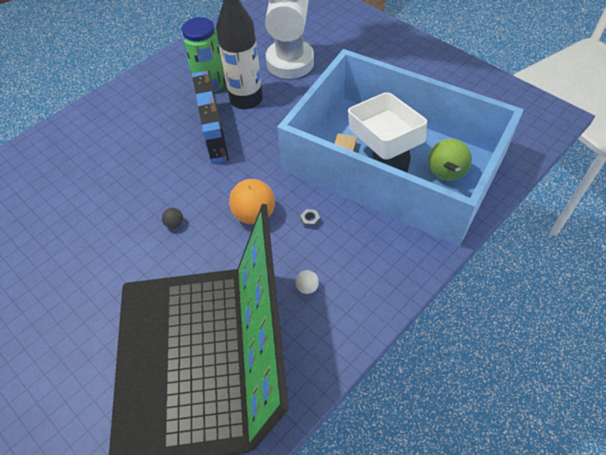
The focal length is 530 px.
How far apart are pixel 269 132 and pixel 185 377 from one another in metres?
0.55

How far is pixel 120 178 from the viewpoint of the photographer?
1076 mm

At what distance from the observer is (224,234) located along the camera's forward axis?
3.244 ft

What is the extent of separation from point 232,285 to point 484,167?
0.55 m

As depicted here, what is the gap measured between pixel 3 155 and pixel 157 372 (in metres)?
0.63

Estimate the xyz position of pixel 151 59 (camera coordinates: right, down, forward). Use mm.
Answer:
(-372, -411, 1293)

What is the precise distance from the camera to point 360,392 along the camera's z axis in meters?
1.67

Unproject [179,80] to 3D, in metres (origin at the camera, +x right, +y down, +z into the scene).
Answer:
(-0.290, -0.345, 1.244)

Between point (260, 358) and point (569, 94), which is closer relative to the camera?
point (260, 358)

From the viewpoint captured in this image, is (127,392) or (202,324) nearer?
(127,392)

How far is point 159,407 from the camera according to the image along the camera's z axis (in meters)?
0.80

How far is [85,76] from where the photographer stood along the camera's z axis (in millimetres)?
2592

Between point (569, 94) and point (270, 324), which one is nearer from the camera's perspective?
point (270, 324)

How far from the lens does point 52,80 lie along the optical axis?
258.6 cm

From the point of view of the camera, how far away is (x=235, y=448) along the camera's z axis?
76.0 centimetres

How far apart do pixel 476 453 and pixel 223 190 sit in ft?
3.66

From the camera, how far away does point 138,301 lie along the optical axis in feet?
2.96

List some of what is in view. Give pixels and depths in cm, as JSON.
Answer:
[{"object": "box", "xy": [210, 117], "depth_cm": 103.7}, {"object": "ball", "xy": [172, 218], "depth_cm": 97.0}, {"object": "laptop", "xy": [201, 359], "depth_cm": 83.7}, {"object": "nut", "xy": [310, 214], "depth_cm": 99.9}]
